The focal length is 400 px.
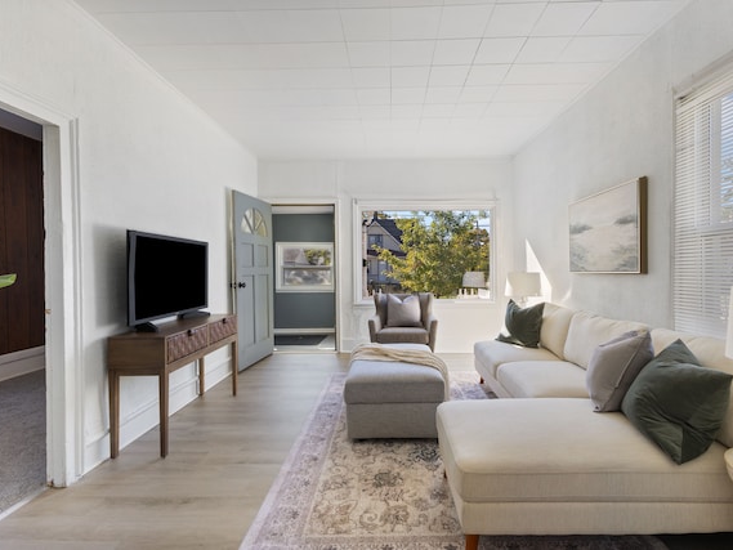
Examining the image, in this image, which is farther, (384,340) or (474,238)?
(474,238)

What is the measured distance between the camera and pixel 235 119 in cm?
415

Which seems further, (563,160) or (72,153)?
(563,160)

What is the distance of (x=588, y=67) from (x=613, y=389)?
96.5 inches

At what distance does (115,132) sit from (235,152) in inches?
84.5

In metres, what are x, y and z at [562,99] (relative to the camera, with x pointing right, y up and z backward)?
(1.80, 1.61, -3.60)

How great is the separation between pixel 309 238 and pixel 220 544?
6096 millimetres

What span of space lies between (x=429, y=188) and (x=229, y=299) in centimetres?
301

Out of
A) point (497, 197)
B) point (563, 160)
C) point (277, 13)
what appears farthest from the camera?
point (497, 197)

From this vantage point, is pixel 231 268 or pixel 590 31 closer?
pixel 590 31

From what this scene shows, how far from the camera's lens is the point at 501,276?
5485 millimetres

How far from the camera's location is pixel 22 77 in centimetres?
207

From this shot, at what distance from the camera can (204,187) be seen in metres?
4.11

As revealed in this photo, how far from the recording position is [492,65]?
297cm

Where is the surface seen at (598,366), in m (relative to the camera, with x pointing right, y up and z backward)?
(1.24, -0.49, -2.09)

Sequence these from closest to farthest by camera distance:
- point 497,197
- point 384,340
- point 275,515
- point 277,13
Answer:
point 275,515
point 277,13
point 384,340
point 497,197

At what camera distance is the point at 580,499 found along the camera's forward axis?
5.07 ft

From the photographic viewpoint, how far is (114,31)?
2.63 meters

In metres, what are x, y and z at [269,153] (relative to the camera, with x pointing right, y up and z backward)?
(-1.27, 1.61, -5.37)

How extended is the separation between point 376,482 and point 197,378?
2.31 metres

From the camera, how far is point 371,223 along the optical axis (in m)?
5.81

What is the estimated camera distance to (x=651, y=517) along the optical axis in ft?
5.02

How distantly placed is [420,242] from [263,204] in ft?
7.36
